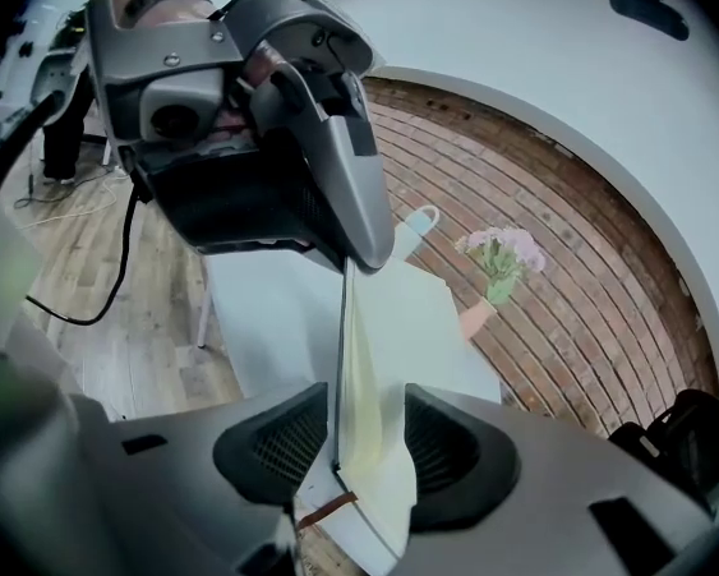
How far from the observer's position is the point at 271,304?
0.18 m

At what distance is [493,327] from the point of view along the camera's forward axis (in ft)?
1.66

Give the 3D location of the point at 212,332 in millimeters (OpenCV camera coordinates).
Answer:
(-710, 211, 792)

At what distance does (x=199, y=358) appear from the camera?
2.198ft

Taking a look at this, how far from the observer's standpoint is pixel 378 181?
8.1 cm

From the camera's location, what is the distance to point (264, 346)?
0.468 ft

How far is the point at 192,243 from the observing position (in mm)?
69

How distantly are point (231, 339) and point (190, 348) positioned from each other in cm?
87.2

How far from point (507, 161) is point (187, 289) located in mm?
1532

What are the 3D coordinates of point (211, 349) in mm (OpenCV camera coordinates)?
(-675, 274, 732)

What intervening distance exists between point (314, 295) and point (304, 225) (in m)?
0.16

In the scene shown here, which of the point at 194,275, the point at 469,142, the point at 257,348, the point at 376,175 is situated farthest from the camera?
the point at 194,275

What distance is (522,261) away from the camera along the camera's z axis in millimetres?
303

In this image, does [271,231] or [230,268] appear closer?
[271,231]

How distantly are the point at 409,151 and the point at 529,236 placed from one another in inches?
23.40

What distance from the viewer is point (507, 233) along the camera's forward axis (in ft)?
1.06

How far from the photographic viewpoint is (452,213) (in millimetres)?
585

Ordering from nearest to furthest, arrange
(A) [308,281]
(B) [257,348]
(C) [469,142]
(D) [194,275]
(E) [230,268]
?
(B) [257,348] → (E) [230,268] → (A) [308,281] → (C) [469,142] → (D) [194,275]

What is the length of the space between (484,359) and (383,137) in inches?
38.23

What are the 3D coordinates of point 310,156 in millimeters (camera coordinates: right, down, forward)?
(-19, -51, 66)

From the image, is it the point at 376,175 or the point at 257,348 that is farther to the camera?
the point at 257,348

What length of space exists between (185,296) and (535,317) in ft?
4.86

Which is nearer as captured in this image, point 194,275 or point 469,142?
point 469,142
